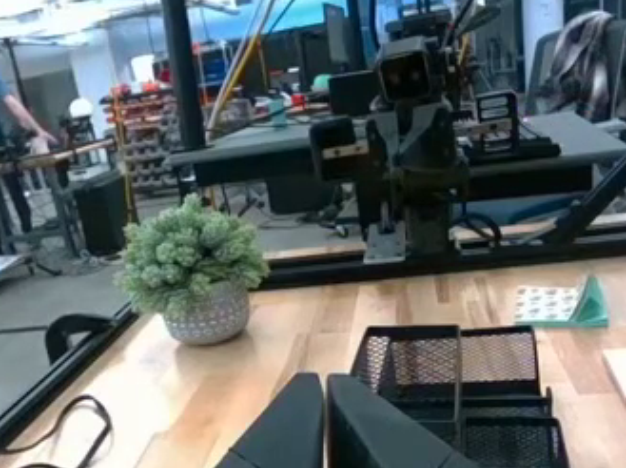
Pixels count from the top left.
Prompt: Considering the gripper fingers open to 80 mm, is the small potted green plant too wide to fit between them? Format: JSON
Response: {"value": true}

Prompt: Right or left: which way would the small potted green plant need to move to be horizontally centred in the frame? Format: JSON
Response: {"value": "right"}

